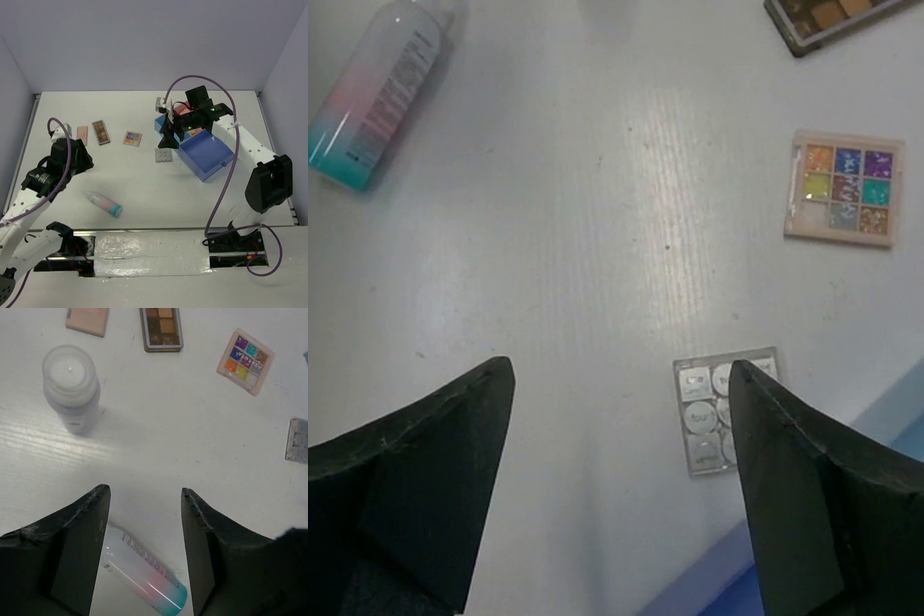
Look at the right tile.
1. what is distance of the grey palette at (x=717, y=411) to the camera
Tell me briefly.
About 336 millimetres from the camera.
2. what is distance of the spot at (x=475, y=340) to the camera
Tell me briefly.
About 362 millimetres from the camera.
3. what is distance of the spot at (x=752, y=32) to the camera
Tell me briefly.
About 372 millimetres from the camera.
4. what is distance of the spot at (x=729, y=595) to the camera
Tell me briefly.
About 319 millimetres from the camera.
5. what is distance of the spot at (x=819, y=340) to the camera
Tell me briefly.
About 337 millimetres from the camera.
